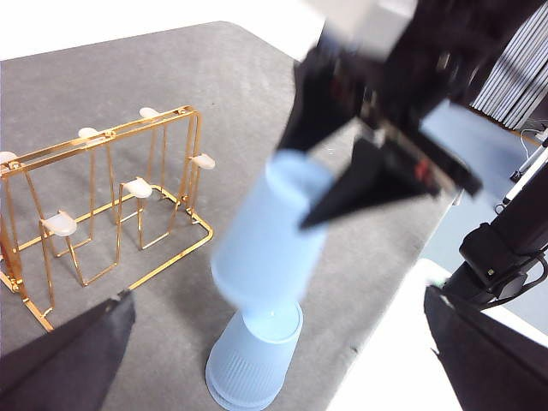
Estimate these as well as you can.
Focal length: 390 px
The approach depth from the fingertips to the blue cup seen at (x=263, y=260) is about 5.3 inches.
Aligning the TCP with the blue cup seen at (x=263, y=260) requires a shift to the left.
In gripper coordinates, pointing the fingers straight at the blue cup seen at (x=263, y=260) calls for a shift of 0.5 inches left and 2.3 inches down.
